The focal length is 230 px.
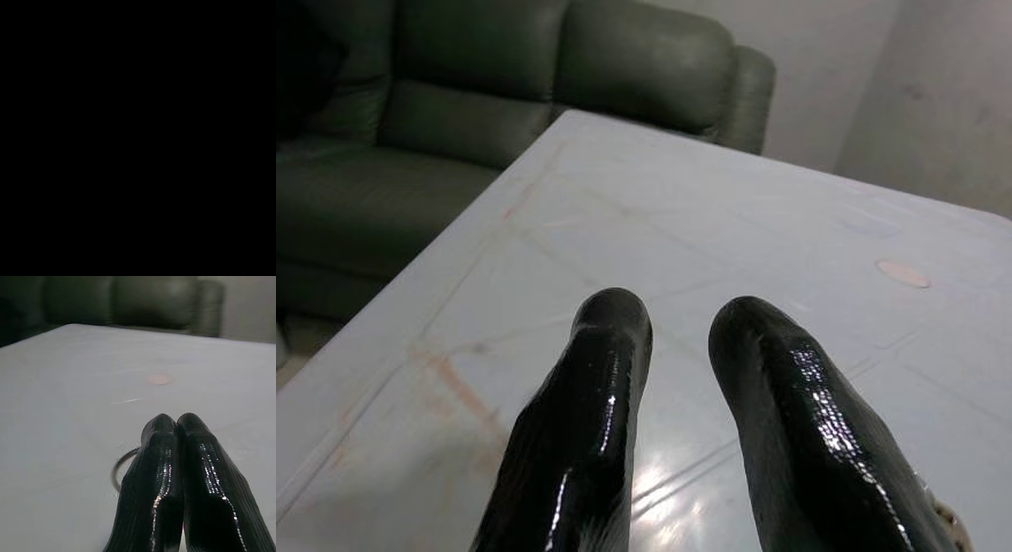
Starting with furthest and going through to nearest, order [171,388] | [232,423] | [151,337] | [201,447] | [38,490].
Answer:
1. [151,337]
2. [171,388]
3. [232,423]
4. [38,490]
5. [201,447]

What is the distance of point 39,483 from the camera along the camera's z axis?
19.9 cm

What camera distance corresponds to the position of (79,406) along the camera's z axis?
31.5cm

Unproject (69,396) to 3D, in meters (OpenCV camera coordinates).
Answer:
(-0.097, -0.026, 0.339)

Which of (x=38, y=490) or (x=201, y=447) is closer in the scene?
(x=201, y=447)

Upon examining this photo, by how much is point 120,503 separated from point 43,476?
16.5cm

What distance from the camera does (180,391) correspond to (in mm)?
360

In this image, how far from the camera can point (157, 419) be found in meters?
0.097

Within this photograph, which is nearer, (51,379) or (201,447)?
(201,447)

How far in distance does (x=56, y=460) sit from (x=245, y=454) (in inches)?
7.32

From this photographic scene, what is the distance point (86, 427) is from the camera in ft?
0.893

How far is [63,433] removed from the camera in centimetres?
26.2

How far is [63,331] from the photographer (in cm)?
94.7

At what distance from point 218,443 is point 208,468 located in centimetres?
1.2

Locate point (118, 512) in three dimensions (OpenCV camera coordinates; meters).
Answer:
(-0.005, 0.025, 0.061)

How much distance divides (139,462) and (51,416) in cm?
24.7

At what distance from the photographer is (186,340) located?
0.888 metres

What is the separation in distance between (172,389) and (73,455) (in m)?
0.197

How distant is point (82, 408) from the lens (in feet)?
1.014

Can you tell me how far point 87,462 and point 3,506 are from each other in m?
0.071

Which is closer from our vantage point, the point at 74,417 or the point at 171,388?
the point at 74,417

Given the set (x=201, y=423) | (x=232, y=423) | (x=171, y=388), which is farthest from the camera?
(x=171, y=388)

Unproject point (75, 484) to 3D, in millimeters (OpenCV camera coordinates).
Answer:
(-51, 58, 198)
